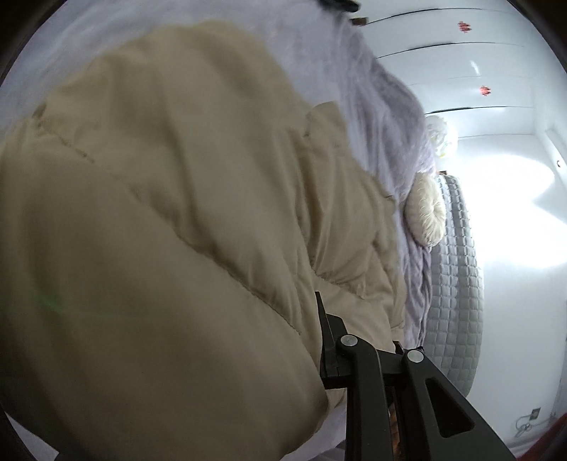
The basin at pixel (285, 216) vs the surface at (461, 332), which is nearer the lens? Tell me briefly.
This photo doesn't show any basin.

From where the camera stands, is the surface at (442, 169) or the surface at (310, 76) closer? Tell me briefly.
The surface at (310, 76) is in front.

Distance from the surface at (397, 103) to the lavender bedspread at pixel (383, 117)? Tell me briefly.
roughly 0.202 m

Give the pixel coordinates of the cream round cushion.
(427, 215)

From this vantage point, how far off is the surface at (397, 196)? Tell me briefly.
Maybe 0.826 m.

